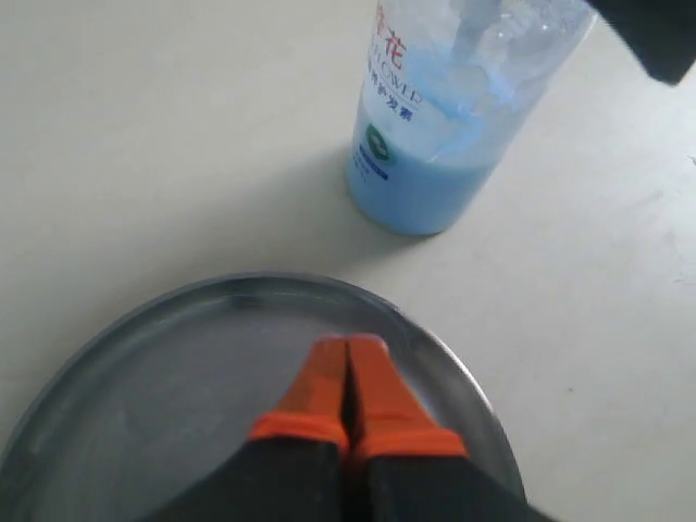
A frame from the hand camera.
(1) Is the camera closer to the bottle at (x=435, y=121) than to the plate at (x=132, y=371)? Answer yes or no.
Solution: yes
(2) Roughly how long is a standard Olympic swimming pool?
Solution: 50 metres
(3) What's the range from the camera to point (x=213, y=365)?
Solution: 29.8 centimetres
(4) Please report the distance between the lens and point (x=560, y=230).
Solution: 35.6 centimetres
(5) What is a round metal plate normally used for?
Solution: Holding or serving food
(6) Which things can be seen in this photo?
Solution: A clear bottle with blue liquid, a round grey metal plate, and a gripper with orange tips are on or above a pale surface.
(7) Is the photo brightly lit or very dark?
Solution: Brightly lit
